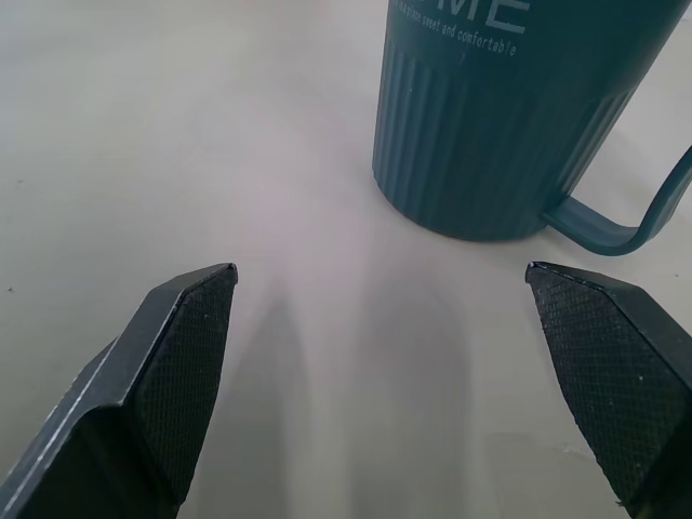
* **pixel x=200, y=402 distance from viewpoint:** 7.6 cm
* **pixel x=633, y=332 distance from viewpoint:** 6.6 cm
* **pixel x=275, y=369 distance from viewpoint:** 11.4 cm
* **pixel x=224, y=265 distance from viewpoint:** 9.7 cm
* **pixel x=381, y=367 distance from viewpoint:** 11.7 cm
